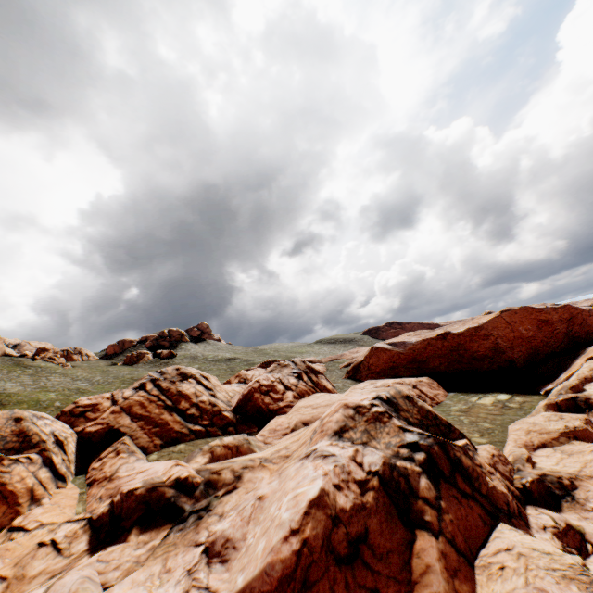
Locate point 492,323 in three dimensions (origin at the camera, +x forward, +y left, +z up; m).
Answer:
(43.47, -28.73, -4.01)

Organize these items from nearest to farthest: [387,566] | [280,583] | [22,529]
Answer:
[280,583] < [387,566] < [22,529]

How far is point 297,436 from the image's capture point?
20609mm

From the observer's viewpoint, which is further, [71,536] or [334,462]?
[71,536]

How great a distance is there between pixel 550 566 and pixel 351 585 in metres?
6.07

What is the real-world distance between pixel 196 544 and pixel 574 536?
16.5 metres

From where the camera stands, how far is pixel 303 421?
28.1 m

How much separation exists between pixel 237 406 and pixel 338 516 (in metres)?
24.8

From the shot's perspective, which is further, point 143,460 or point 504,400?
point 504,400

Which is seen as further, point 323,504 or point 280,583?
point 323,504

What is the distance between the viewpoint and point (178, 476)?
17.5 meters

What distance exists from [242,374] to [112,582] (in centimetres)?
3560

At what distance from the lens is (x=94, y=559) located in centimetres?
1330

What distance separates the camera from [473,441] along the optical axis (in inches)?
948

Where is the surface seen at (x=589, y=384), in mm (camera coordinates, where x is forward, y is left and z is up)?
(26516, -26226, -7913)

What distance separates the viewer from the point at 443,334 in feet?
148

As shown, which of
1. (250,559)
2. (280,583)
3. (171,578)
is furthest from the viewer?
(171,578)

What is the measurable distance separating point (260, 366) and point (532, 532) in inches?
1986

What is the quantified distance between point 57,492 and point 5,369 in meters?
52.1

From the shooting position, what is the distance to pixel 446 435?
671 inches

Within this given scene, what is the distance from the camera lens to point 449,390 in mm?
38719

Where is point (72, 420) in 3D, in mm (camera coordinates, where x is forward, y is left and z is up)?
(28391, 21426, -11844)

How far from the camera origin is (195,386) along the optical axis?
34.2 metres
